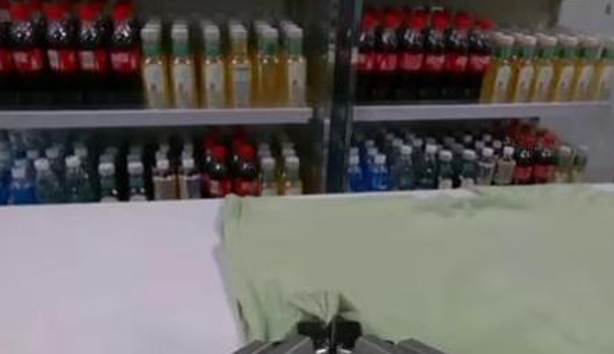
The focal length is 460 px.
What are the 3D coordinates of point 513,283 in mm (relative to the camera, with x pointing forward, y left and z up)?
(421, -191, -99)

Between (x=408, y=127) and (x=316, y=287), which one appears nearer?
(x=316, y=287)

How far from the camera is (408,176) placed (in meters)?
1.402

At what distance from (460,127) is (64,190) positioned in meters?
1.272

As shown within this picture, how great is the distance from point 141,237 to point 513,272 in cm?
36.8

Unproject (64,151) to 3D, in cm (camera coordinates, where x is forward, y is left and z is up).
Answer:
(125.7, 66.7, 7.0)

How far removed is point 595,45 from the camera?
4.660ft

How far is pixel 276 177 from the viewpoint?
1.331m

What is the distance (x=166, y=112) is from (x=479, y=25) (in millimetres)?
902

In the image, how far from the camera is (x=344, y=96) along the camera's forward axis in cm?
119.8

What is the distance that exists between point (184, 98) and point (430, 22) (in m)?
0.706

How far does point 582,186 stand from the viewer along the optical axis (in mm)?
640

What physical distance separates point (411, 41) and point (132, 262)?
1082 mm

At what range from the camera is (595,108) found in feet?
4.776

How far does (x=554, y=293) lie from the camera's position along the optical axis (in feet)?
1.336

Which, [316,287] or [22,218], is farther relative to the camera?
[22,218]

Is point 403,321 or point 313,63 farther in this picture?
point 313,63

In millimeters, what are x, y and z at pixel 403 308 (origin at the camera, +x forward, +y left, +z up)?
(377, -80, -110)

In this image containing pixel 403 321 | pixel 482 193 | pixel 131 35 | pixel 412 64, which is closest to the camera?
pixel 403 321

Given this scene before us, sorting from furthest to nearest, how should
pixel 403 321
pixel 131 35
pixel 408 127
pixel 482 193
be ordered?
pixel 408 127, pixel 131 35, pixel 482 193, pixel 403 321

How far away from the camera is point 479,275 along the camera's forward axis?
0.432 meters

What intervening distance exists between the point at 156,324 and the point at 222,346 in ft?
0.189

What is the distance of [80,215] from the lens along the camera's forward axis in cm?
49.0
